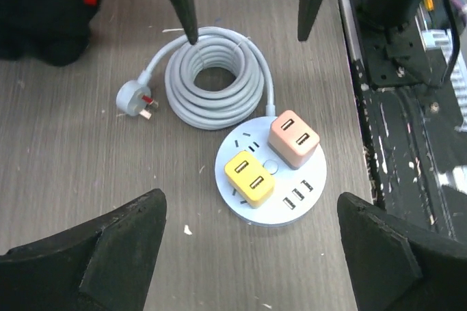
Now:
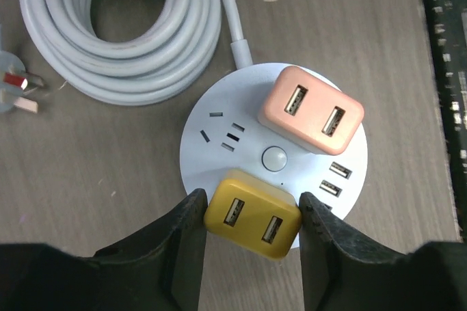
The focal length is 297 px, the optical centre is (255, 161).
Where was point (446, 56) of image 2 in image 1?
[369, 127]
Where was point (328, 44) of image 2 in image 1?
[298, 112]
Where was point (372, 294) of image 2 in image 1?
on the gripper
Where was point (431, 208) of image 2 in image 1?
hidden
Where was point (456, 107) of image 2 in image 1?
[376, 157]
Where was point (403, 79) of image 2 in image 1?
[342, 136]
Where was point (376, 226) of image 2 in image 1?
[320, 226]
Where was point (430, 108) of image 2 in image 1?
[359, 155]
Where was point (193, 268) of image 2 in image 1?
on the gripper
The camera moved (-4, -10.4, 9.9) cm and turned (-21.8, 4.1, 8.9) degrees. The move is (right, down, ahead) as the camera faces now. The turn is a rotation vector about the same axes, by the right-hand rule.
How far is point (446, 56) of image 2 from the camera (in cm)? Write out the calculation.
Match in image 1: (369, 127)
Lens distortion: small
With the camera's turn undone = (369, 127) rotated by (21.8, -4.1, -8.9) degrees = (342, -15)
Disparity in x = 342 - 446 = -104 px
Pixels from centre = 342 - 255 = 87 px
Depth = (focal length × move right - pixels from centre × move ahead) / disparity = (297 × (-4) - 87 × 9.9) / (-104) = (-1188 - 861.3) / (-104) = -2049.3 / (-104) = 19.7 cm
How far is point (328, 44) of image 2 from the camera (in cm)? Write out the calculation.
Match in image 1: (298, 112)
Lens distortion: small
With the camera's turn undone = (298, 112) rotated by (21.8, -4.1, -8.9) degrees = (262, -23)
Disparity in y = -23 - 44 = -67 px
Pixels from centre = -23 - 161 = -184 px
Depth = (focal length × move down - pixels from centre × move ahead) / disparity = (297 × (-10.4) - (-184) × 9.9) / (-67) = (-3088.8 - (-1821.6)) / (-67) = -1267.2 / (-67) = 18.9 cm
